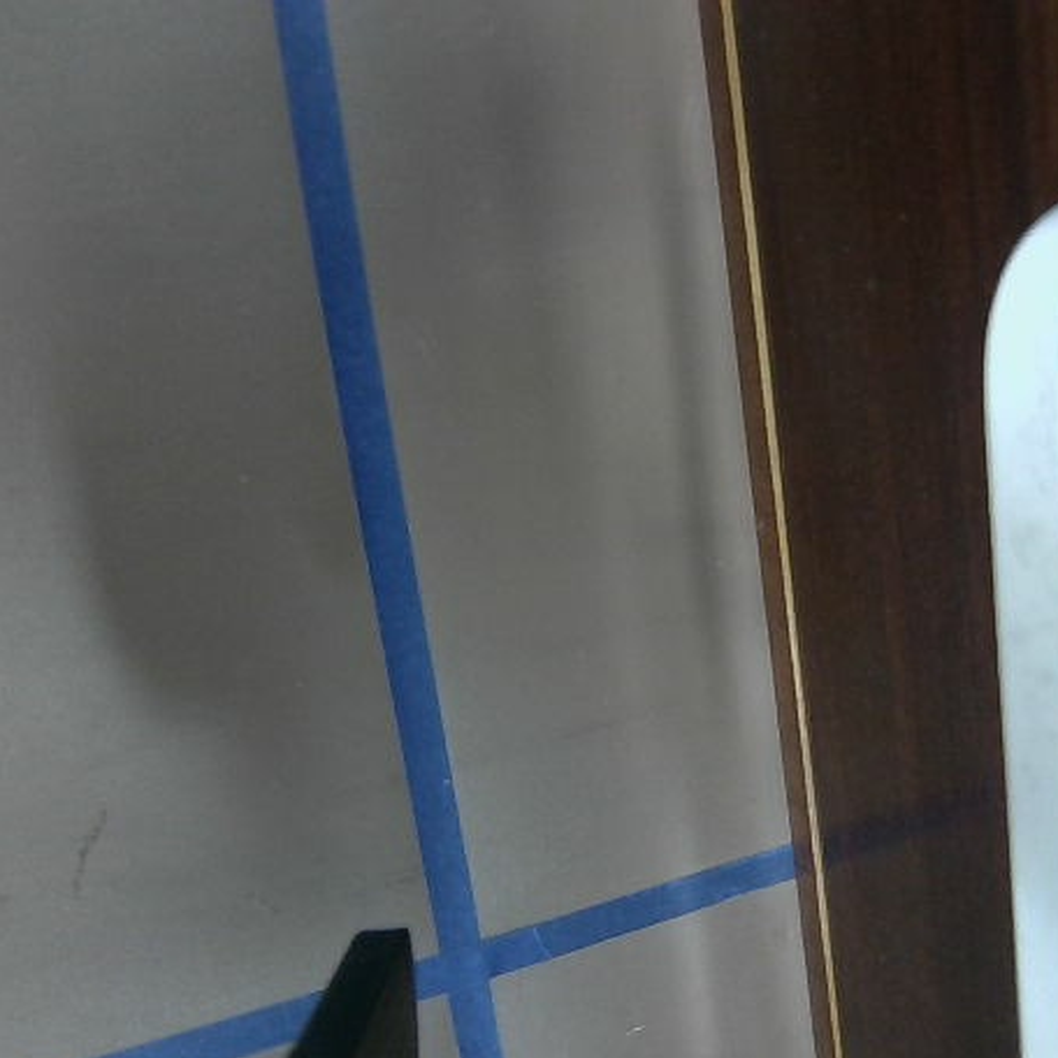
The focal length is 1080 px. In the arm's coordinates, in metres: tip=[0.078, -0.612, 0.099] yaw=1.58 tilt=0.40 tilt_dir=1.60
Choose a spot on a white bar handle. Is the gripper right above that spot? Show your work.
White bar handle: pixel (1054, 697)
Spot straight below the gripper: (538, 764)
Offset right in the image ≈ 0.014 m
Offset up in the image ≈ 0.047 m
Image right, in the arm's axes = (cos(yaw), sin(yaw)) = (cos(1.58), sin(1.58)) = (-0.009, 1.000)
Image up, in the arm's axes = (-sin(yaw), cos(yaw)) = (-1.000, -0.009)
Move = offset right * image right + offset up * image up = 0.014 * (-0.009, 1.000) + 0.047 * (-1.000, -0.009) = (-0.047, 0.014) m
Target = tip + move = (0.078, -0.612) + (-0.047, 0.014) = (0.031, -0.598) m
Length of the move = sqrt((-0.047)^2 + 0.014^2) = 0.049 m
Lined up (within 0.02 m)? 0.049 >= 0.02, so no
